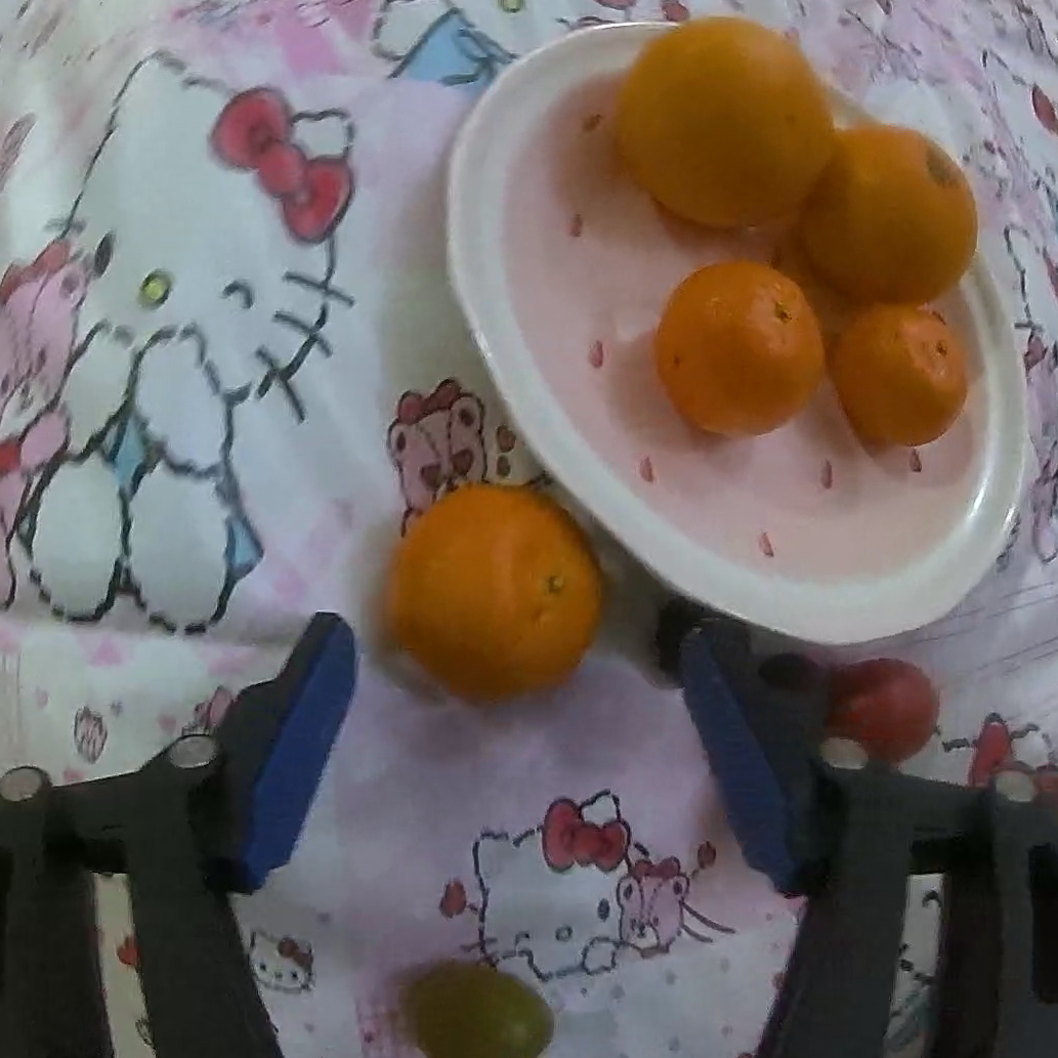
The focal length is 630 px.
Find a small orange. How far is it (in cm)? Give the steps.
Pixel: (498, 584)
Opposite edges: (421, 517), (573, 669)
Apparent size = sqrt((573 - 421)^2 + (669 - 517)^2) = 215 px
Physical size: about 4.2 cm
Distance from the camera = focal length * physical size / apparent size = 630 * 4.2 / 215 = 12.3 cm
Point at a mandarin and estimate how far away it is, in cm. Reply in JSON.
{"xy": [725, 130], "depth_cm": 13.6}
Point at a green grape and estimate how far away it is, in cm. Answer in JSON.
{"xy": [447, 1009], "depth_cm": 9.8}
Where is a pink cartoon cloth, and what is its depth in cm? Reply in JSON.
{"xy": [167, 371], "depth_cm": 11.3}
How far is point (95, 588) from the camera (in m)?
0.106
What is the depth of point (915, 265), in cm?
15.3
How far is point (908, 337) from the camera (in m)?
0.148
